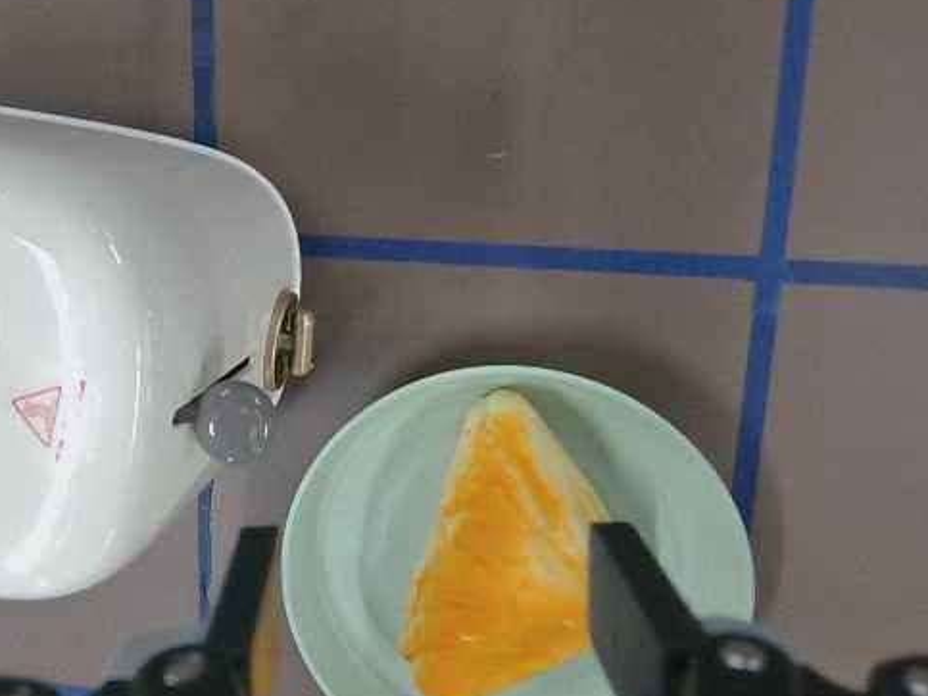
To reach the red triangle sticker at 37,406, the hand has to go left.
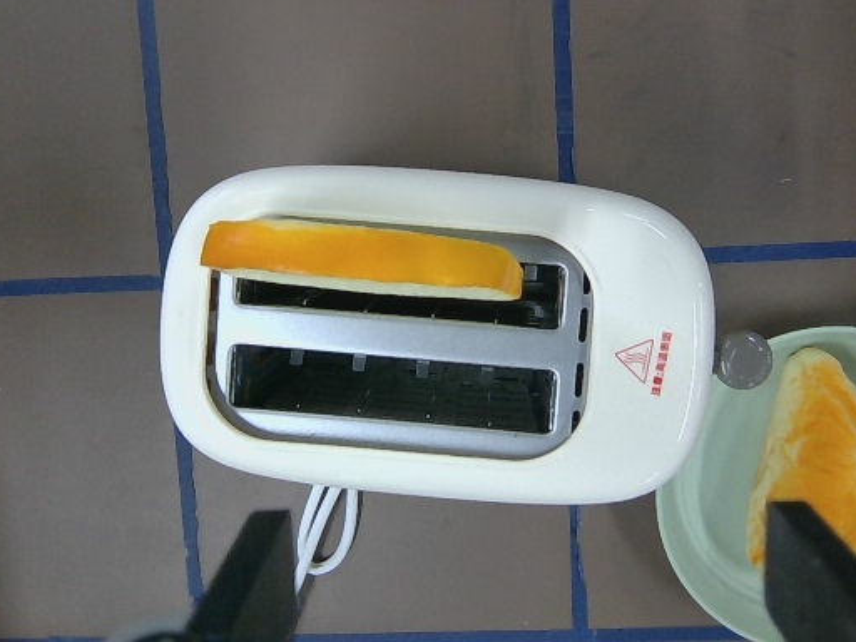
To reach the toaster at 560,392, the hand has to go right.
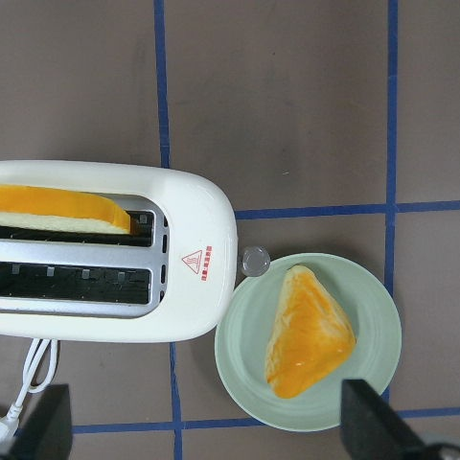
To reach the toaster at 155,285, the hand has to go left.
